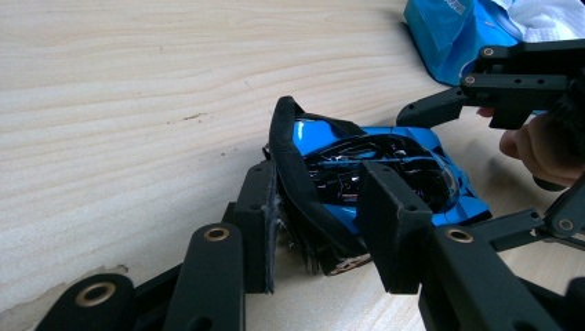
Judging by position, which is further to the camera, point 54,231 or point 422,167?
point 422,167

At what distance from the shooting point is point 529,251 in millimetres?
197

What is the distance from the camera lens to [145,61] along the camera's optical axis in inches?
6.43

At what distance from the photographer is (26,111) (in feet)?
0.403

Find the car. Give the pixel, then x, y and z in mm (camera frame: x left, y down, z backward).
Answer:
(414, 173), at (-56, 3, -138)

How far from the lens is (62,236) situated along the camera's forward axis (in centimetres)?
10.3

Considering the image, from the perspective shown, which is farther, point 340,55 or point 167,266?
point 340,55

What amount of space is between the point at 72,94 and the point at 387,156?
147 millimetres

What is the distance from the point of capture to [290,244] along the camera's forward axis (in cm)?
13.0

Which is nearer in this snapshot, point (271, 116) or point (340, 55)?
point (271, 116)

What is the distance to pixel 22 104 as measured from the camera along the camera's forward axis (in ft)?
0.407

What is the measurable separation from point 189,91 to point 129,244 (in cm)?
8.7

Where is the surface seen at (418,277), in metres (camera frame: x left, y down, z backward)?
(-0.032, 0.028, -0.075)

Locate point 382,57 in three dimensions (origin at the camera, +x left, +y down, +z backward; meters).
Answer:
(-0.083, -0.100, -0.276)

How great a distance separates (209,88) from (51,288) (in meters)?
0.116

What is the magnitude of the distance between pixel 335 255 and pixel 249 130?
0.091m

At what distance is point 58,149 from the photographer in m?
0.119

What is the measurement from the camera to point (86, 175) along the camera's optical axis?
118 millimetres
